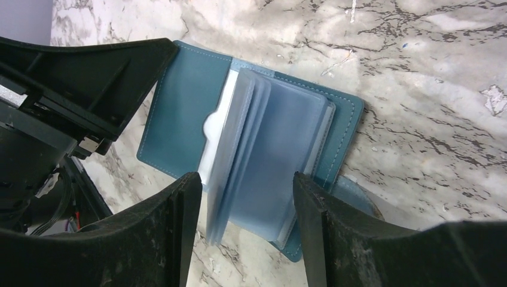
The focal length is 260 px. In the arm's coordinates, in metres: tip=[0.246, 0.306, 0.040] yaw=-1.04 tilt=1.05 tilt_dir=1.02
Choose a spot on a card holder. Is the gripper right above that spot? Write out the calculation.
Card holder: pixel (194, 84)
Where the gripper would land: (245, 178)
Offset right in the image ≈ -0.062 m
Offset up in the image ≈ 0.065 m
Image right, in the arm's axes = (cos(yaw), sin(yaw)) = (cos(-1.04), sin(-1.04)) = (0.506, -0.862)
Image up, in the arm's axes = (-sin(yaw), cos(yaw)) = (0.862, 0.506)
Move = offset right × image right + offset up × image up = -0.062 × (0.506, -0.862) + 0.065 × (0.862, 0.506) = (0.025, 0.086) m
Goal = tip + move = (0.246, 0.306) + (0.025, 0.086) = (0.271, 0.392) m
Distance to move = √(0.025² + 0.086²) = 0.090 m
Lined up (within 0.02 m)? 0.090 ≥ 0.02, so no
